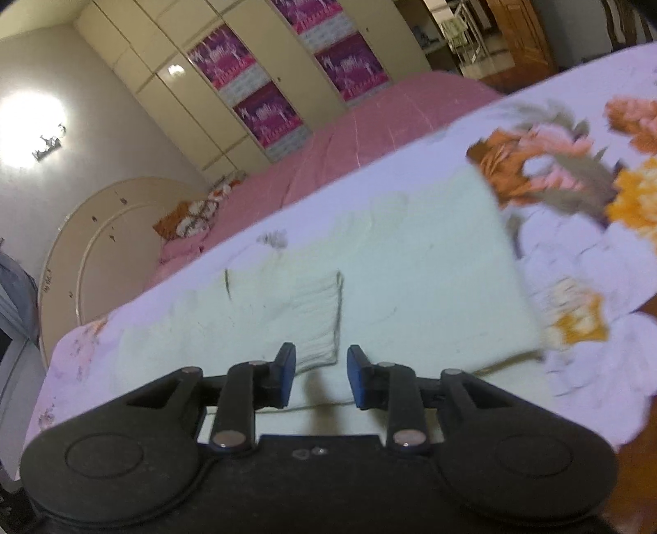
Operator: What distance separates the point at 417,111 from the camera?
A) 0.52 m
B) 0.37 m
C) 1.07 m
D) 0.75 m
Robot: C
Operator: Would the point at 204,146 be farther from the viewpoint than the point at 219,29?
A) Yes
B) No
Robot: A
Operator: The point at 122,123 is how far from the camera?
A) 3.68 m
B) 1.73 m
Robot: B
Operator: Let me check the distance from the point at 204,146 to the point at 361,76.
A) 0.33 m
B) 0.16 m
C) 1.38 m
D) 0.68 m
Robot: C
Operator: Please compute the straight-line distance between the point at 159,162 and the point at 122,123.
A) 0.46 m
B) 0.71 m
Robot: A
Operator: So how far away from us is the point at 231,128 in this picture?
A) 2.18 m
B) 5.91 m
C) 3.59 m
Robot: A
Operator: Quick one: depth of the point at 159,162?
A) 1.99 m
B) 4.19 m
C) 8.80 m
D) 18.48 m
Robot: A
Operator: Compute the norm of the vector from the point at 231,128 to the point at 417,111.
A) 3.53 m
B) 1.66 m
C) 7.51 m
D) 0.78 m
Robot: B
